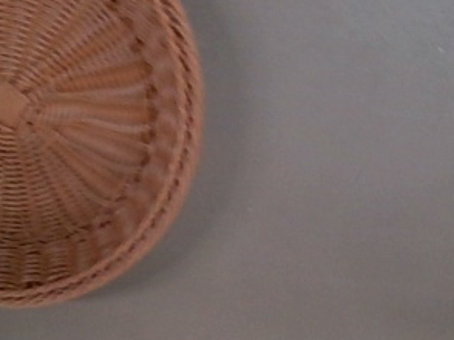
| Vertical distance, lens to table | 46 cm |
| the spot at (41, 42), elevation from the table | 2 cm |
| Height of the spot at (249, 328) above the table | 0 cm |
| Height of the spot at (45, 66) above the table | 2 cm |
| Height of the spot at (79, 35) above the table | 2 cm |
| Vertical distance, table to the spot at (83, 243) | 3 cm |
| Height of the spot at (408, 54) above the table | 0 cm |
